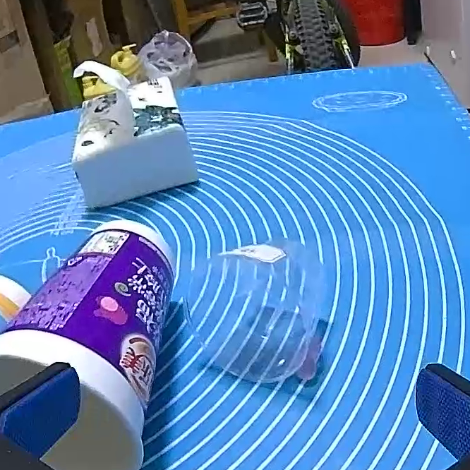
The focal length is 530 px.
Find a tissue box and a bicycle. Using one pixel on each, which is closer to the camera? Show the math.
Tissue box: pixel (134, 147), depth ≈ 38.0 cm
Bicycle: pixel (310, 26), depth ≈ 75.9 cm
Compare the depths: 38.0 < 75.9
Answer: tissue box
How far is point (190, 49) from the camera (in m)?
1.875
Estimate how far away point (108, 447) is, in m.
0.187
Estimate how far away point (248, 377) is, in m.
0.247
